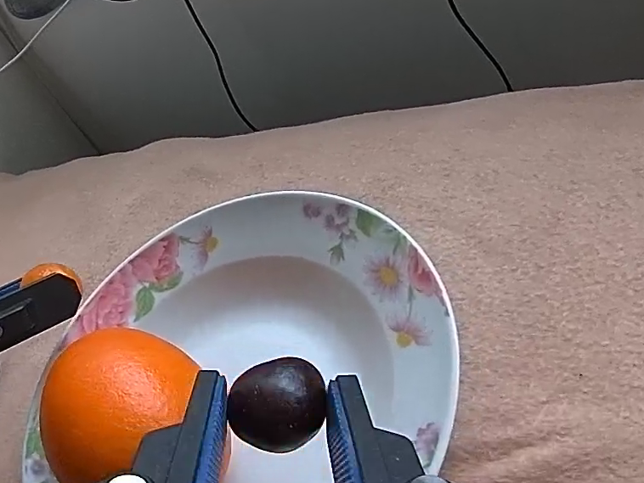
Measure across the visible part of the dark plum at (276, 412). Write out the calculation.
Real size ~ 2.2 cm
Opposite edges: (276, 358), (276, 453)
Size in the image = 453 - 358 = 95 px
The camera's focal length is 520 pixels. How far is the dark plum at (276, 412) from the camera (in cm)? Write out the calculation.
Depth = focal length * real size / size in the image = 520 * 2.2 / 95 = 12.0 cm
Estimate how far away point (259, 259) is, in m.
0.22
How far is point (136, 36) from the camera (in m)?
0.46
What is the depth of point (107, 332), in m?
0.17
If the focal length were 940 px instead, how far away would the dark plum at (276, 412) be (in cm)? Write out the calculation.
Depth = focal length * real size / size in the image = 940 * 2.2 / 95 = 21.8 cm
